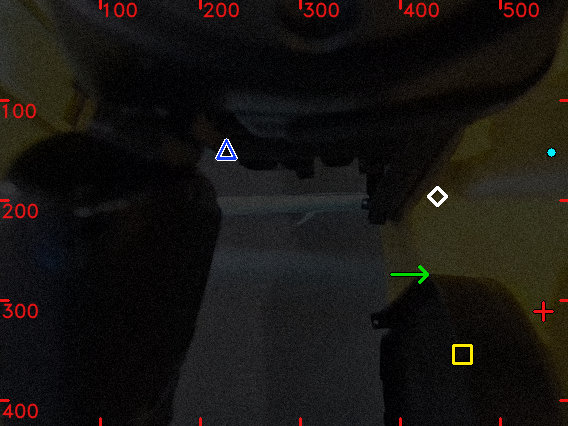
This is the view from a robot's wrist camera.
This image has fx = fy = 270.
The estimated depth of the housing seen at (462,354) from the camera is 9.7 centimetres.
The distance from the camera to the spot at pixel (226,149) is 7.2 centimetres.
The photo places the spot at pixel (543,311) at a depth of 9.5 centimetres.
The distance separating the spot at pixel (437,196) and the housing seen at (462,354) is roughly 7.9 centimetres.
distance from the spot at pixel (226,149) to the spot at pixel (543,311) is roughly 12.1 centimetres
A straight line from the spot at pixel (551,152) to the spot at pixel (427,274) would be 6.8 centimetres long.
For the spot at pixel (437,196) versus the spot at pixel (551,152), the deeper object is the spot at pixel (437,196).
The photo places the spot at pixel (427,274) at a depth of 12.9 centimetres.
